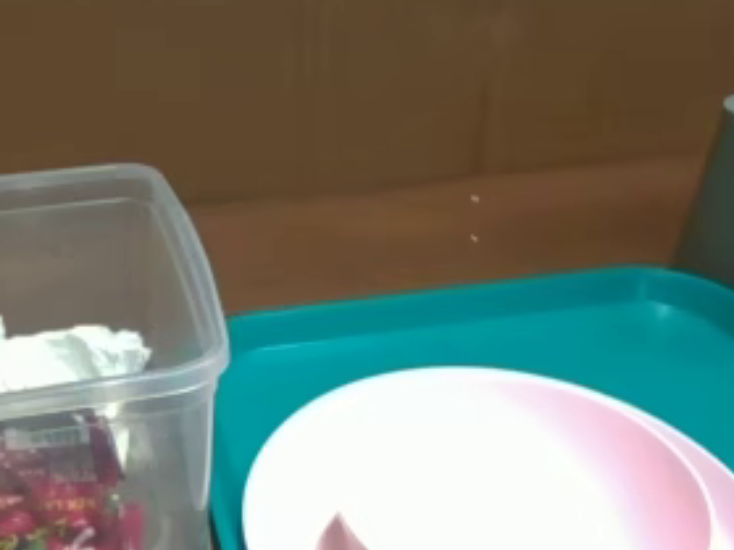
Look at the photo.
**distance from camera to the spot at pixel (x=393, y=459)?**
36.0 centimeters or so.

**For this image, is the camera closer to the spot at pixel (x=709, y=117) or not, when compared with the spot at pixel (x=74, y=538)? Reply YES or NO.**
NO

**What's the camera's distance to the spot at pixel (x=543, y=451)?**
The spot at pixel (x=543, y=451) sits about 37.0 centimeters away.

